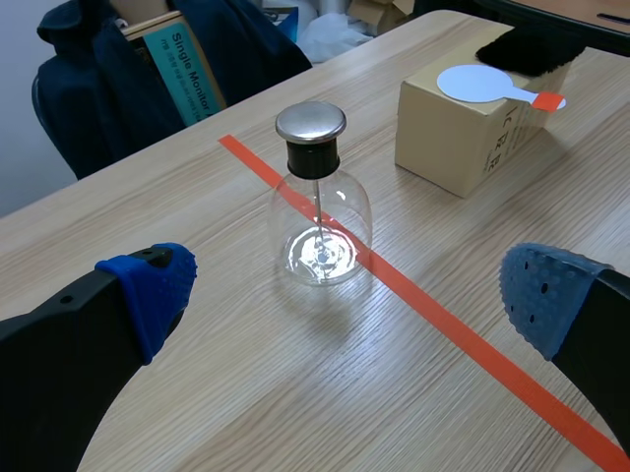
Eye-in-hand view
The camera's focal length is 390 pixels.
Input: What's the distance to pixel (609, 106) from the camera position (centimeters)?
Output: 48.8
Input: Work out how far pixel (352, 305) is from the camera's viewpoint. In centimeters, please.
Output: 34.5
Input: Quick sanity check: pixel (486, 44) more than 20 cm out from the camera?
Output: Yes
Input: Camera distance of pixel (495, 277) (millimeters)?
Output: 348
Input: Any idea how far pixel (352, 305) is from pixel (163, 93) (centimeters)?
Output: 43.5
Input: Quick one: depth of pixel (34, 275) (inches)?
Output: 15.8
